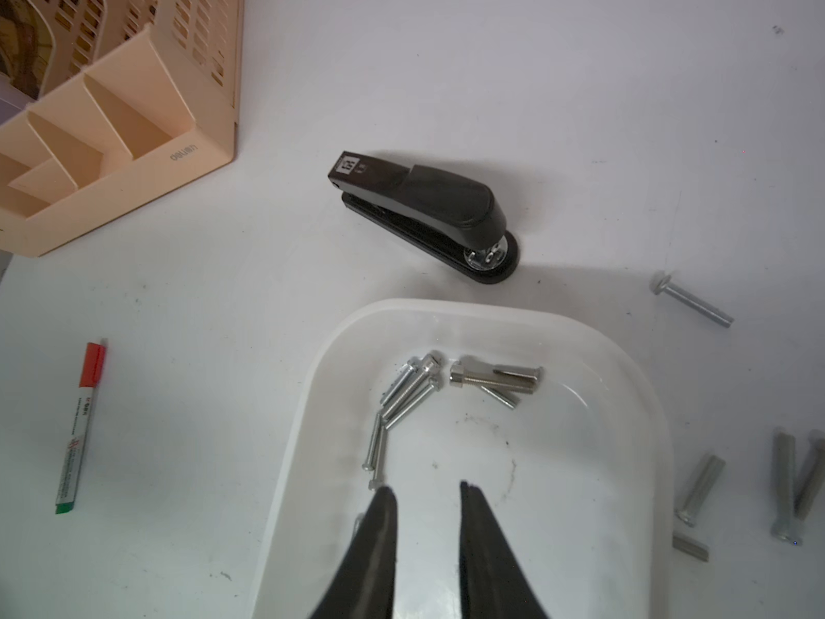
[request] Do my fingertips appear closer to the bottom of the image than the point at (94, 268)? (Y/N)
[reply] Y.
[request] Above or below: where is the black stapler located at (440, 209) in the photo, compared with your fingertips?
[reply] Above.
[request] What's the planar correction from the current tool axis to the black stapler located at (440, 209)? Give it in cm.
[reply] right by 1.1 and up by 4.8
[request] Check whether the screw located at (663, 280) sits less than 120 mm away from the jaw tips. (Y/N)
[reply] N.
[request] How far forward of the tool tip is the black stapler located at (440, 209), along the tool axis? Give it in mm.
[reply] 130
